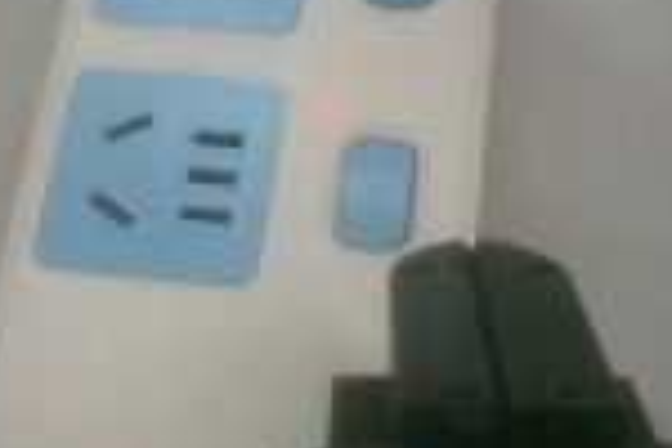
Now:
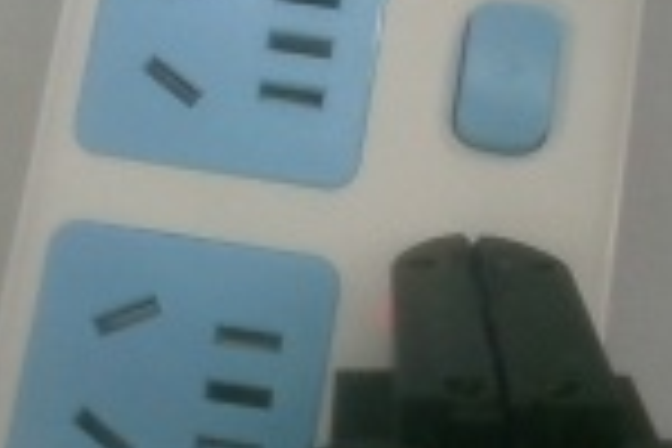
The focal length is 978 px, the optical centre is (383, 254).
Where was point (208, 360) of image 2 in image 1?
[189, 153]
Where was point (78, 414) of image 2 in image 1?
[93, 195]
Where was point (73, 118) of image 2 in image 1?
[91, 3]
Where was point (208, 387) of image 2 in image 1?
[188, 171]
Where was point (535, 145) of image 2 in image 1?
[425, 1]
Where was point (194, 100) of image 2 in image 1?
out of view
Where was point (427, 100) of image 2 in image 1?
out of view
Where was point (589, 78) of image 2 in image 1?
out of view
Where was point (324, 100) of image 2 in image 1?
out of view
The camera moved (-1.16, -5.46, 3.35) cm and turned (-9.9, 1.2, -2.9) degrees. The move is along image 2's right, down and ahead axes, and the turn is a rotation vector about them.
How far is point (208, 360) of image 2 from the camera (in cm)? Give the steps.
In image 1: (189, 153)
Lens distortion: small
Corrected for the turn = (189, 153) rotated by (9.9, -1.2, 2.9) degrees = (170, -34)
Disparity in y = -34 - 360 = -394 px
Pixels from centre = -34 - 254 = -288 px
Depth = (focal length × move down - pixels from centre × move ahead) / disparity = (978 × (-5.46) - (-288) × 3.35) / (-394) = (-5339.88 - (-964.8)) / (-394) = -4375.08 / (-394) = 11.1 cm
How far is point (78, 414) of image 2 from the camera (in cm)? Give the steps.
In image 1: (93, 195)
Lens distortion: small
Corrected for the turn = (93, 195) rotated by (9.9, -1.2, 2.9) degrees = (70, 5)
Disparity in y = 5 - 414 = -409 px
Pixels from centre = 5 - 254 = -249 px
Depth = (focal length × move down - pixels from centre × move ahead) / disparity = (978 × (-5.46) - (-249) × 3.35) / (-409) = (-5339.88 - (-834.15)) / (-409) = -4505.73 / (-409) = 11.0 cm
